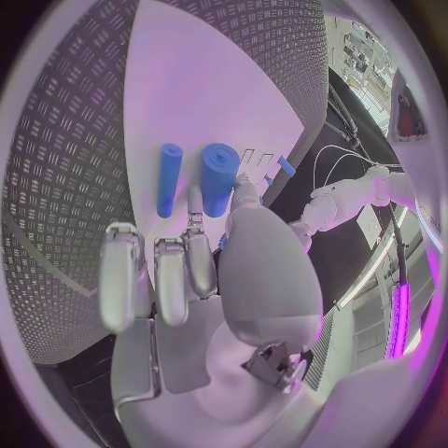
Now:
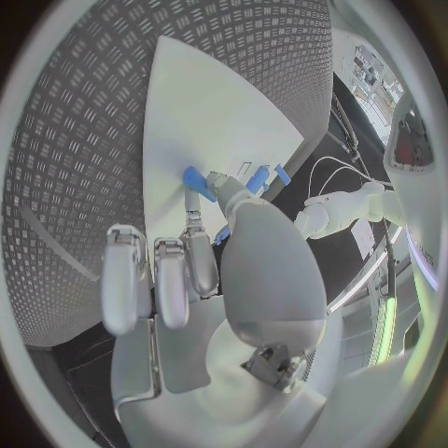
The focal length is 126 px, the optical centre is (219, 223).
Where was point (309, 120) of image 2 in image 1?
[309, 107]
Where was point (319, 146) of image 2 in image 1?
[319, 136]
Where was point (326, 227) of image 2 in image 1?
[334, 217]
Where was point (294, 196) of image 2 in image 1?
[299, 190]
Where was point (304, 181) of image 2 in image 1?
[308, 173]
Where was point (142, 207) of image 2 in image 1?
[134, 218]
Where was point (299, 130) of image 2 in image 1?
[299, 117]
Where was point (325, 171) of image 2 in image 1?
[328, 160]
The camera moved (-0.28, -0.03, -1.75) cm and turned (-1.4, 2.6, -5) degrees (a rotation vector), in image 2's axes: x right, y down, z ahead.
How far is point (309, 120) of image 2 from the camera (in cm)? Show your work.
Match in image 1: (309, 107)
Lens distortion: too large to triangulate
Depth ≈ 21.9 cm
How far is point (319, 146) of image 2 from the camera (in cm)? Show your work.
Match in image 1: (319, 136)
Lens distortion: too large to triangulate
Depth ≈ 55.2 cm
